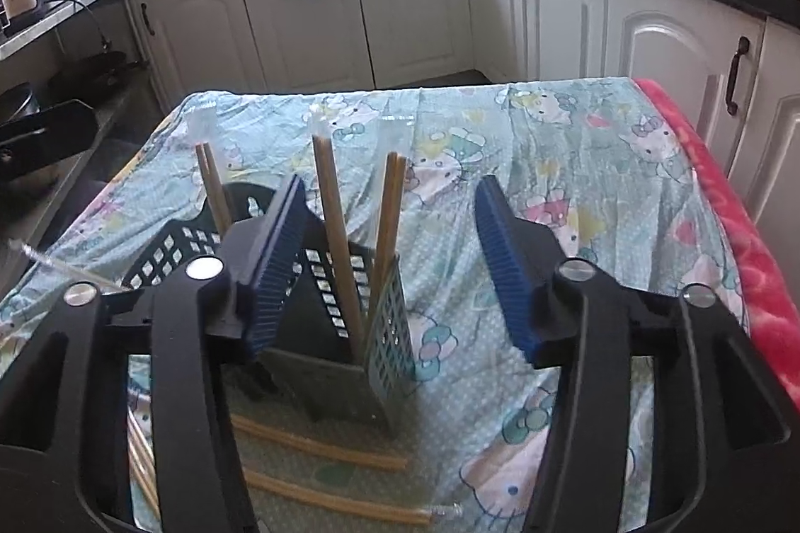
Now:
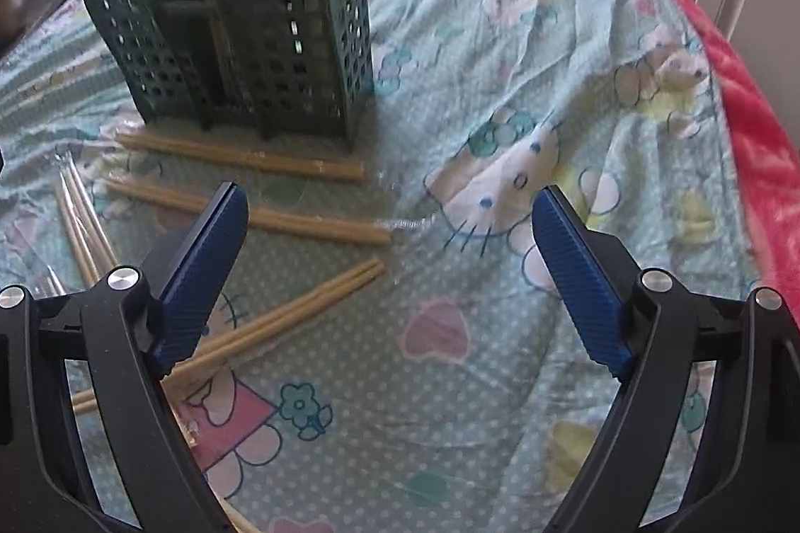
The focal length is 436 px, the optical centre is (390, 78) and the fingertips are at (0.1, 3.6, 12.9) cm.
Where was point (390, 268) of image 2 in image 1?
out of view
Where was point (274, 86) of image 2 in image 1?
[319, 397]
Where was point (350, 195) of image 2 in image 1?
[394, 482]
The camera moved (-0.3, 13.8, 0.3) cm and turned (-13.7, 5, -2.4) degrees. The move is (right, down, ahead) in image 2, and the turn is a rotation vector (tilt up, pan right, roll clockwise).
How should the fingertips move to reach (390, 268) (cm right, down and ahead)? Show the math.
Same point in image 1: out of view, so can't triangulate
Depth by eye ≈ 20.0 cm
Right of the camera ≈ 0.0 cm
Down from the camera ≈ 9.3 cm
Offset = (right, down, depth) - fingertips = (0.0, 9.3, 20.0) - (0.1, 3.6, 12.9) = (-0.1, 5.7, 7.1) cm
Between the fingers? no
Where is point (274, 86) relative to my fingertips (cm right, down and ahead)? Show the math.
Same point in image 1: (319, 397)
Lens distortion: too large to triangulate
Depth by eye ≈ 25.0 cm
Right of the camera ≈ -6.8 cm
Down from the camera ≈ 0.4 cm
Offset = (right, down, depth) - fingertips = (-6.8, 0.4, 25.0) - (0.1, 3.6, 12.9) = (-6.9, -3.2, 12.1) cm
Between the fingers? no
